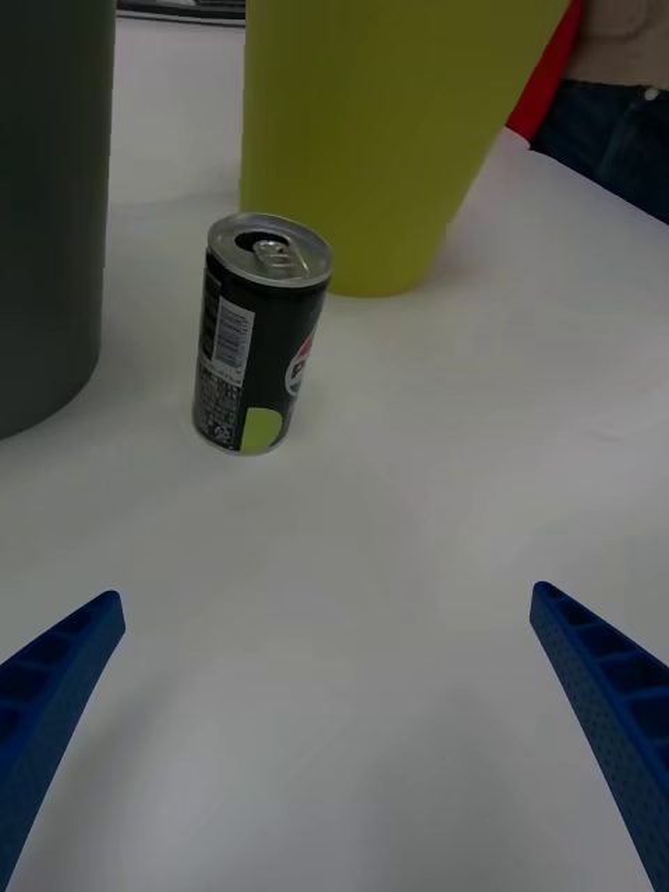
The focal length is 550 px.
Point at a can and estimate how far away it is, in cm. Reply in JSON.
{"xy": [264, 298], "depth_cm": 21.1}
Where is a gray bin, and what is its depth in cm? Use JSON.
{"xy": [55, 73], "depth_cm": 17.2}
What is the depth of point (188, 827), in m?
0.17
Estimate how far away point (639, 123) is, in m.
0.69
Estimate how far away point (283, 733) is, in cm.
20.0
